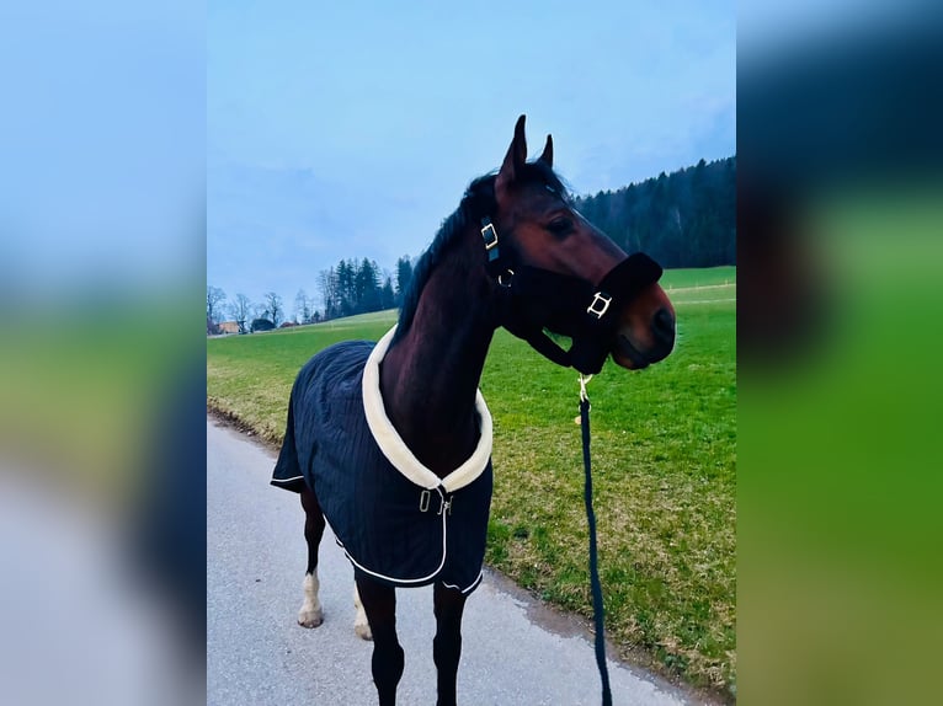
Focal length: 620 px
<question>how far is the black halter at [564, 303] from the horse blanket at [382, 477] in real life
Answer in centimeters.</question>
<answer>77 cm or so.</answer>
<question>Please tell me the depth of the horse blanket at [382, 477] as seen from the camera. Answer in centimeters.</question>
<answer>186 cm, roughly.</answer>
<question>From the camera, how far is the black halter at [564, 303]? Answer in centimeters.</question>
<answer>It's roughly 154 cm from the lens.</answer>
